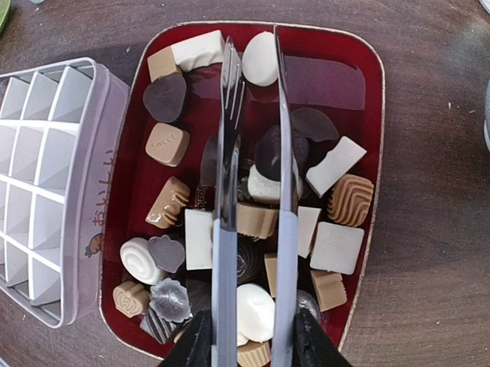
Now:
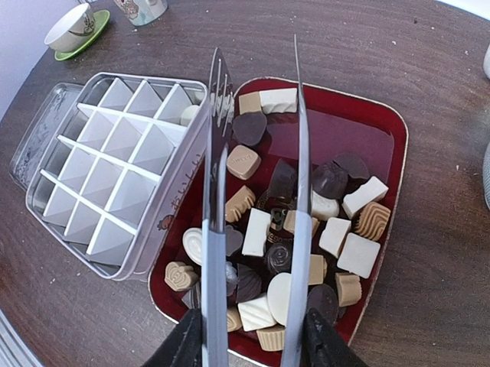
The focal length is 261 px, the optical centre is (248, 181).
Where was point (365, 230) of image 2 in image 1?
[342, 215]
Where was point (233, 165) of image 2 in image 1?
[154, 152]
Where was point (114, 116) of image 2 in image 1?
[13, 128]
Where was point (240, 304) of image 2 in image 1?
hidden
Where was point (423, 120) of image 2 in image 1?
[399, 47]
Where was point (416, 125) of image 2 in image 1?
[391, 54]
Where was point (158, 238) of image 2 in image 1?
[91, 266]
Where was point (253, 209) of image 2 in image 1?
[186, 210]
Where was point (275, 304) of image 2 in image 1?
[242, 321]
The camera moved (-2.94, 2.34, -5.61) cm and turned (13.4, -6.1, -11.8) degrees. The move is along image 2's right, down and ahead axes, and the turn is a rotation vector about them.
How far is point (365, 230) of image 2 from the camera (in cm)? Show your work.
In image 1: (342, 215)
Lens distortion: too large to triangulate
Depth ≈ 17.1 cm
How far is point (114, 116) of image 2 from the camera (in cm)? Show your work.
In image 1: (13, 128)
Lens distortion: too large to triangulate
Depth ≈ 23.7 cm
